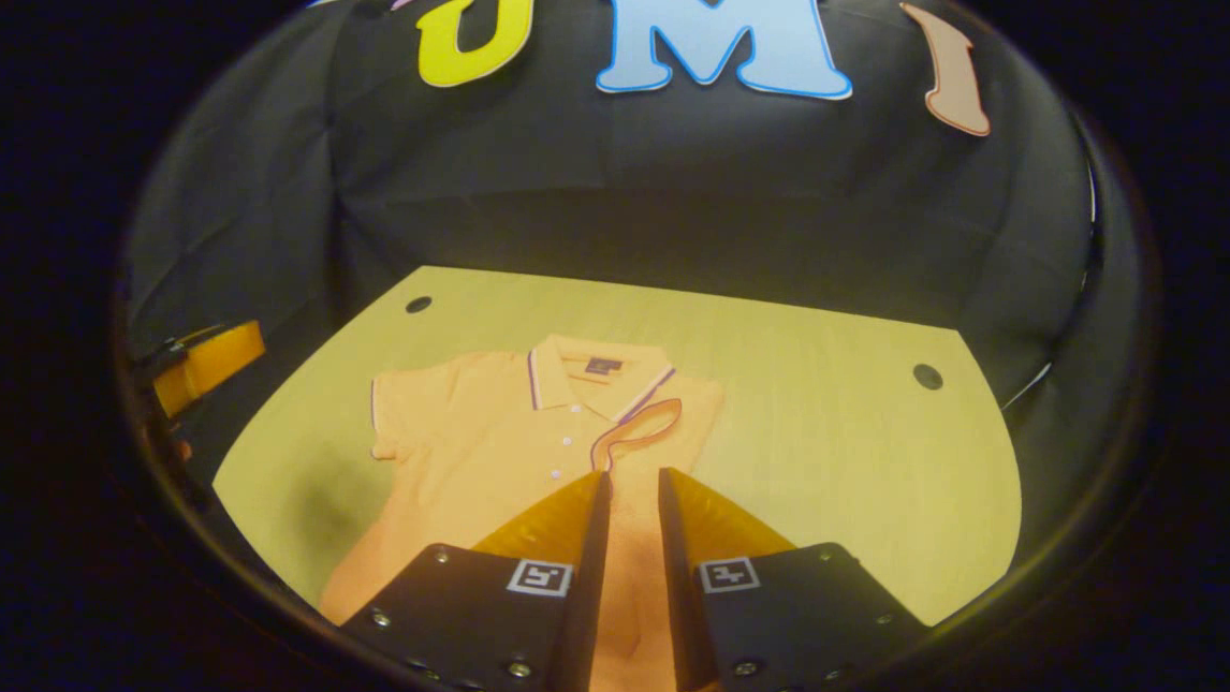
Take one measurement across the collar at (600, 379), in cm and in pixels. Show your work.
Actual span ≈ 15.4 cm
Edge pixels: (529, 371), (657, 387)
Span in pixels = √((657 - 529)² + (387 - 371)²) = 129 px
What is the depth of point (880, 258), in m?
0.432
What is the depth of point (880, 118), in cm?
30.0
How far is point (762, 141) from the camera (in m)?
0.394
